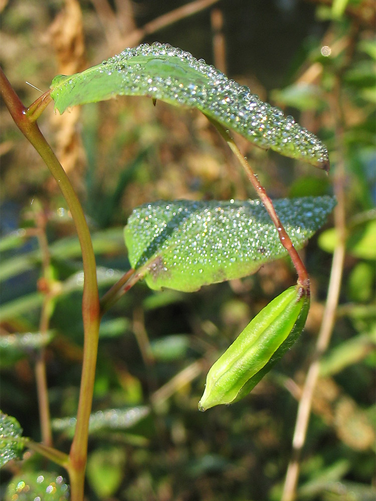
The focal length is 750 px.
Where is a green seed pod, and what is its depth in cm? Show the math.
Location: (256, 349)
Opposite edges: (202, 410), (307, 291)
Apparent size = sqrt((307 - 202)^2 + (410 - 291)^2) = 159 px
Physical size: about 2.1 cm
Distance from the camera = focal length * physical size / apparent size = 750 * 2.1 / 159 = 9.9 cm
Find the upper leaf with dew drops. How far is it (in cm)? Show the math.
Location: (191, 92)
Opposite edges: (56, 76), (323, 145)
Apparent size = sqrt((323 - 56)^2 + (145 - 76)^2) = 276 px
Physical size: about 3.4 cm
Distance from the camera = focal length * physical size / apparent size = 750 * 3.4 / 276 = 9.2 cm
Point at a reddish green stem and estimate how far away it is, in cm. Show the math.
Location: (269, 210)
Opposite edges: (209, 118), (308, 292)
Apparent size = sqrt((308 - 209)^2 + (292 - 118)^2) = 200 px
Physical size: about 2.6 cm
Distance from the camera = focal length * physical size / apparent size = 750 * 2.6 / 200 = 9.8 cm
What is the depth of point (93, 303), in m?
0.105
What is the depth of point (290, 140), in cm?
9.3
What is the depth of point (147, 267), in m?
0.116
